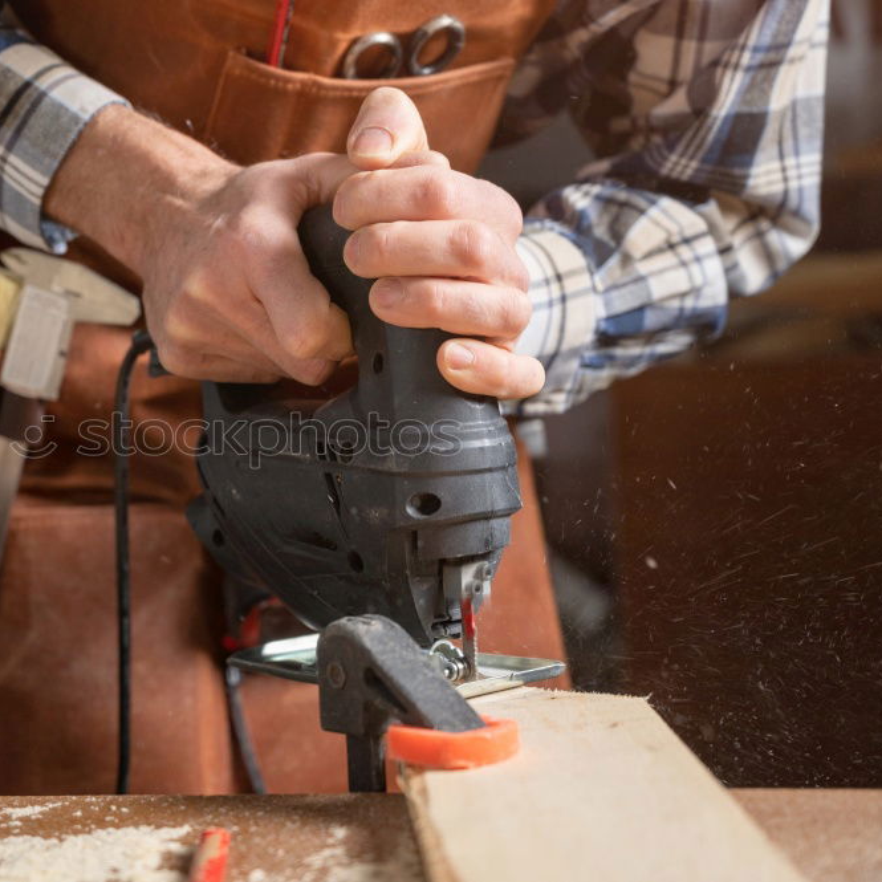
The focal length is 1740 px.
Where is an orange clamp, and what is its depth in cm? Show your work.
Pixel: (454, 746)
Edge pixels: (387, 748), (520, 742)
Span in pixels = sqrt((520 - 387)^2 + (748 - 742)^2) = 133 px
Real span: about 4.9 cm
Distance = focal length * real span / span in pixels = 1740 * 4.9 / 133 = 64.1 cm
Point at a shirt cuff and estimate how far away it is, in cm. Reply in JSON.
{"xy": [20, 137], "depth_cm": 85.7}
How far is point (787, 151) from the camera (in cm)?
95.4
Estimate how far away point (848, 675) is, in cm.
72.5
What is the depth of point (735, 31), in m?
0.928
